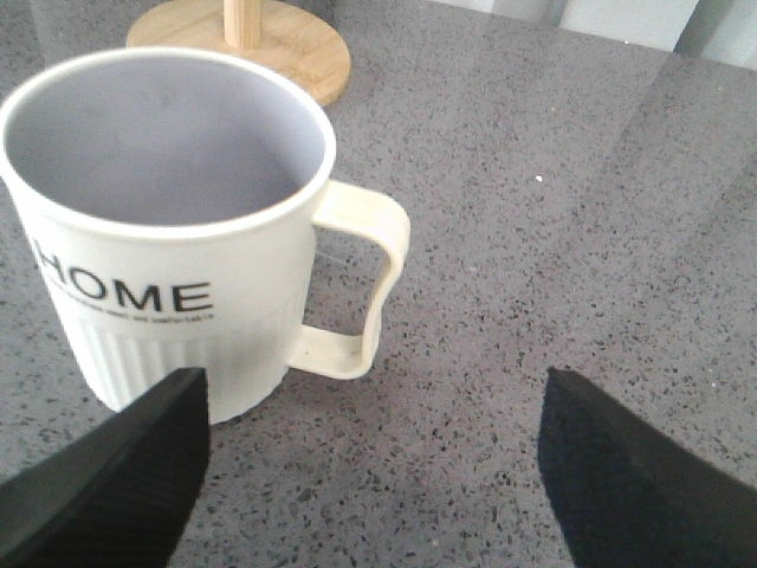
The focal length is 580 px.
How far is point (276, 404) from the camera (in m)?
0.209
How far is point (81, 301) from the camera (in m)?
0.148
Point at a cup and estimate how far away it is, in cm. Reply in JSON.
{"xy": [167, 272], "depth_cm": 13.4}
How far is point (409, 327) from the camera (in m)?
0.241
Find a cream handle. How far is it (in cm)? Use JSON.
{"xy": [389, 251], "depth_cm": 15.8}
